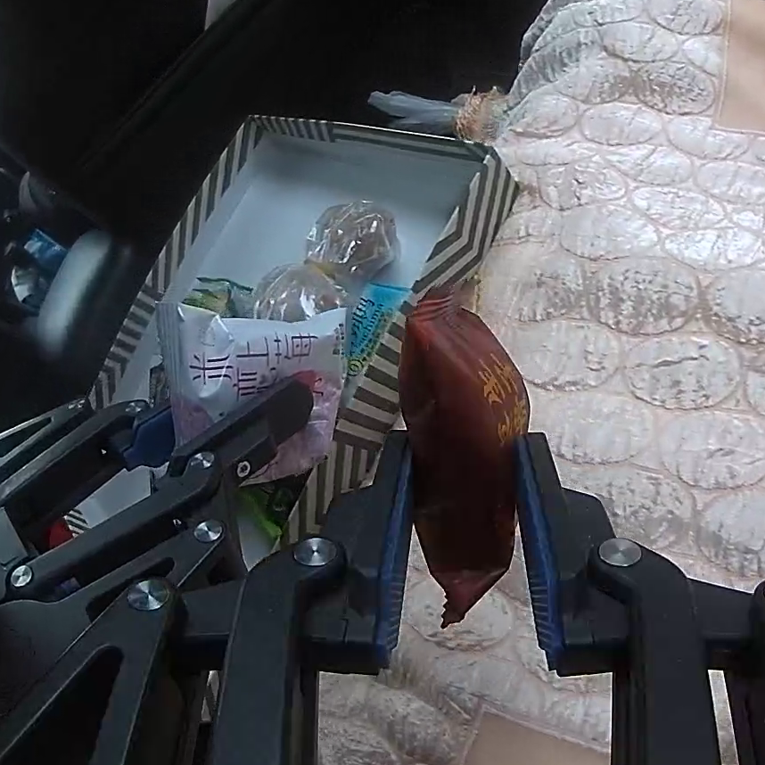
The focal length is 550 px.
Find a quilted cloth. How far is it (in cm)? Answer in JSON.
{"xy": [694, 64], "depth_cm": 25.6}
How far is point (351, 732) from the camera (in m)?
0.18
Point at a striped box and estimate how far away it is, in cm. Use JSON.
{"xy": [362, 427], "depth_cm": 23.1}
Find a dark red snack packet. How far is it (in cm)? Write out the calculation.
Position in the image: (461, 390)
Edges: (412, 460), (512, 449)
Apparent size = sqrt((512 - 412)^2 + (460 - 449)^2) = 101 px
Physical size: about 2.1 cm
Depth = focal length * physical size / apparent size = 550 * 2.1 / 101 = 11.4 cm
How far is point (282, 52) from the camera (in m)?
0.45
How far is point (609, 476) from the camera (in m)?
0.18
